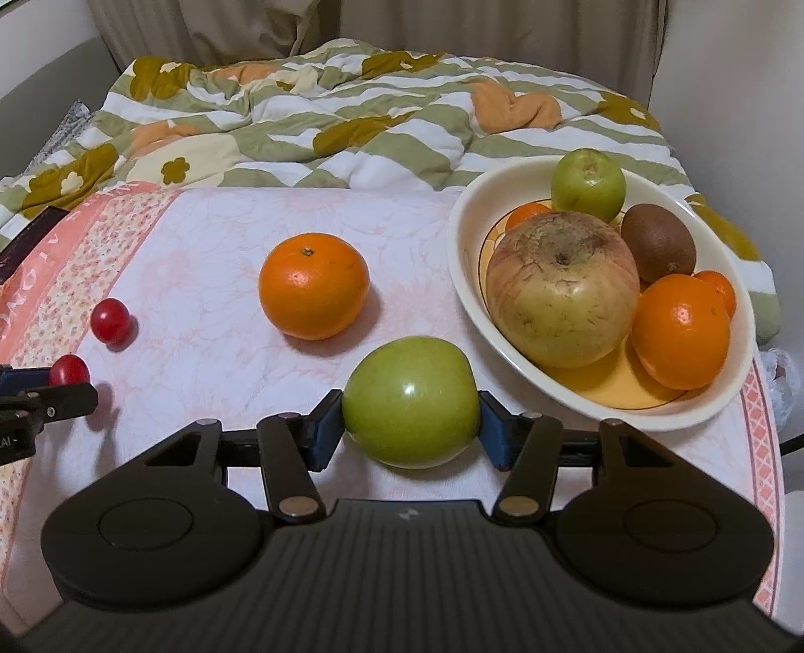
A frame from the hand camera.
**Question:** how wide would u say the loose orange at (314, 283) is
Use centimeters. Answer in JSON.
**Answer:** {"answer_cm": 5.6}

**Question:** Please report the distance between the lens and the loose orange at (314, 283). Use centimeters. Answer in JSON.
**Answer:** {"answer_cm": 17.2}

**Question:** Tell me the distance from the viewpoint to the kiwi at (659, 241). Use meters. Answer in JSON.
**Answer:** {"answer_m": 0.182}

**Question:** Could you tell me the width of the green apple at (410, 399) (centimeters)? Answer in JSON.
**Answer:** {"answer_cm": 4.8}

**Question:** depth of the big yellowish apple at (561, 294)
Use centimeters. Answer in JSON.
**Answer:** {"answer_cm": 13.5}

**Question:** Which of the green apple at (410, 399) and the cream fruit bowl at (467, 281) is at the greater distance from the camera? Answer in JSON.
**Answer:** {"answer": "cream fruit bowl"}

